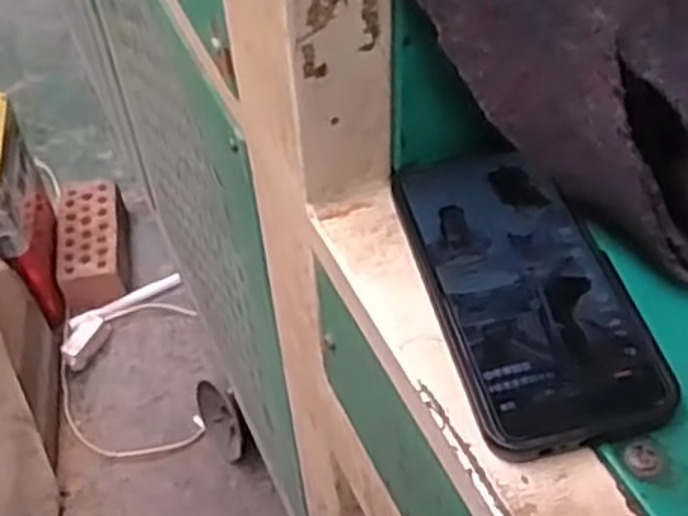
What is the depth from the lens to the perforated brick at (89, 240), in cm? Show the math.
Edges: (90, 180), (94, 308)
Physical size across the line of sight ~ 24.0 cm
Apparent size = sqrt((94 - 90)**2 + (308 - 180)**2) = 128 px
Focal length ~ 860 px
Distance = focal length * physical size / apparent size = 860 * 24.0 / 128 = 161.2 cm
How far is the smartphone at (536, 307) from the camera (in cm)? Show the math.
Edges: (486, 154), (597, 443)
Physical size across the line of sight ~ 14.0 cm
Apparent size = sqrt((597 - 486)**2 + (443 - 154)**2) = 310 px
Distance = focal length * physical size / apparent size = 860 * 14.0 / 310 = 38.8 cm
